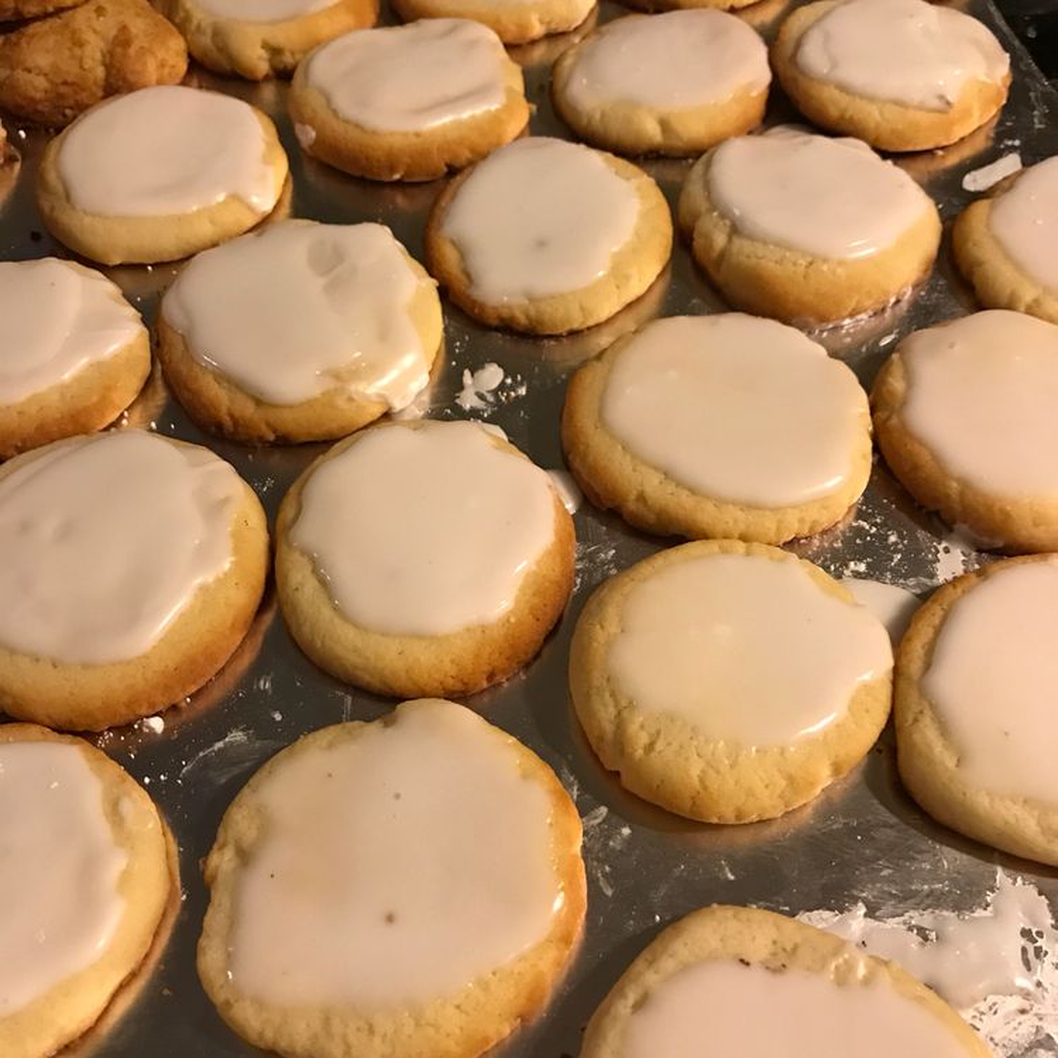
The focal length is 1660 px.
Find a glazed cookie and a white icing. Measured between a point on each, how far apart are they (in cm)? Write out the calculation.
Glazed cookie: pixel (728, 679), depth ≈ 31.0 cm
White icing: pixel (395, 865), depth ≈ 29.3 cm
Difference in the image plane ≈ 6.8 cm
Depth difference = 31.0 - 29.3 = 1.7 cm
Straight-line distance = √(difference in the image plane² + depth difference²) = √(6.8² + 1.7²) = 7.0 cm
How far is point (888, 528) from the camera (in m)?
0.35
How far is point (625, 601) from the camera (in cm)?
32.2
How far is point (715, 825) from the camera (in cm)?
30.8
